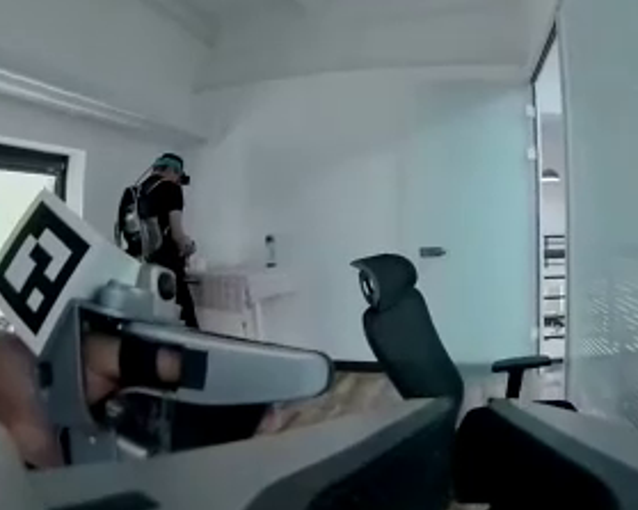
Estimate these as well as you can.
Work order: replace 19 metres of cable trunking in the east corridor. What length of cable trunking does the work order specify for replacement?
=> 19 metres
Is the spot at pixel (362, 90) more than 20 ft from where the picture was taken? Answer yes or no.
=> No
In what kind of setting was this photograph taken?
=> An indoor room with white walls
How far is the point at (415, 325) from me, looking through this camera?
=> 3.9 ft
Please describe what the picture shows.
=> A person wearing a backpack and headgear stands near a white table in a bright room, while grey equipment with a black-and-white square marker and a dark high-backed chair appear closer to the camera.
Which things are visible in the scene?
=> A person, a chair, a white table, a square marker, grey equipment and a door
